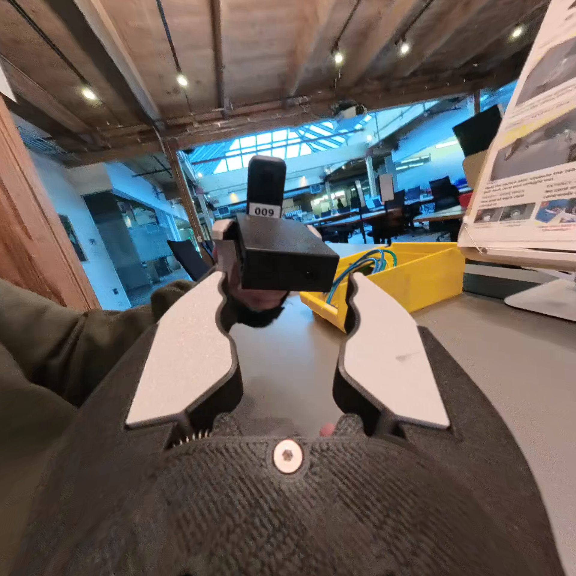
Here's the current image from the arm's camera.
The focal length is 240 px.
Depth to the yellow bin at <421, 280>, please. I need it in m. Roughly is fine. About 0.4 m.
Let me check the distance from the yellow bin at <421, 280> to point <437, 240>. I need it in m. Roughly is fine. About 4.4 m.
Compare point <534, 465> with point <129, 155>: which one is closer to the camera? Point <534, 465>.
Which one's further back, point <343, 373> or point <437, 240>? Point <437, 240>.
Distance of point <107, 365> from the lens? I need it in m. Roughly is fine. About 0.3 m.
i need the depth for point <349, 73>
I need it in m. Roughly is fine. About 4.6 m.
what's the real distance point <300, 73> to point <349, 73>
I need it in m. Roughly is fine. About 1.3 m.
